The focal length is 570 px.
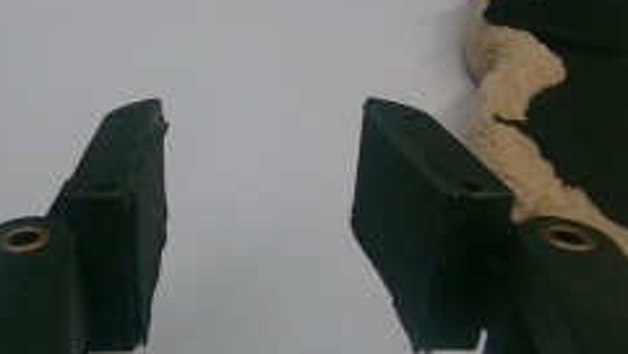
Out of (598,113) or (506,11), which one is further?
(506,11)

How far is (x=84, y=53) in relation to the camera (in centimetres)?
26.3

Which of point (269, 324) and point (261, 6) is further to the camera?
point (261, 6)

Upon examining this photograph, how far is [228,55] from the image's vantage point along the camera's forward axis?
0.283 meters

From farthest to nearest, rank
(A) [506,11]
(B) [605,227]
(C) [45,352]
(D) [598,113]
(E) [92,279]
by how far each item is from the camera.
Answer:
1. (A) [506,11]
2. (D) [598,113]
3. (B) [605,227]
4. (E) [92,279]
5. (C) [45,352]

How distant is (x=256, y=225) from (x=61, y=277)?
151 millimetres

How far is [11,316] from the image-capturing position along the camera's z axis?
2.29 inches

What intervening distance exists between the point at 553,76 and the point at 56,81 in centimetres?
22.5

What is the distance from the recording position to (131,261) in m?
0.080

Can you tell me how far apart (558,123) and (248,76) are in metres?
0.136

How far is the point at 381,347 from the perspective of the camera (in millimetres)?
193

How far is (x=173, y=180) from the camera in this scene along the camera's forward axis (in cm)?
22.1

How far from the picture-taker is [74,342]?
57 mm

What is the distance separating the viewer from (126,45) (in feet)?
0.899

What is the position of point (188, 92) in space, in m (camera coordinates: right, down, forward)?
(-0.059, -0.040, 0.259)

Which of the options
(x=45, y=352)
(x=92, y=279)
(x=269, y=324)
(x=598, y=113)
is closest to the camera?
(x=45, y=352)

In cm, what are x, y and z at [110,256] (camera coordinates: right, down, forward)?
(-2.9, 1.2, 7.9)

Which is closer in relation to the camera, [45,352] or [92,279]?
[45,352]

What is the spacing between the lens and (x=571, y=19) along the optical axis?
306 millimetres

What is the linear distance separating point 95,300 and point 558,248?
6.4 cm

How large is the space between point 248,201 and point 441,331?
0.140 m

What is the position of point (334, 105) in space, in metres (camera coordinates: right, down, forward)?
(0.009, -0.034, 0.272)
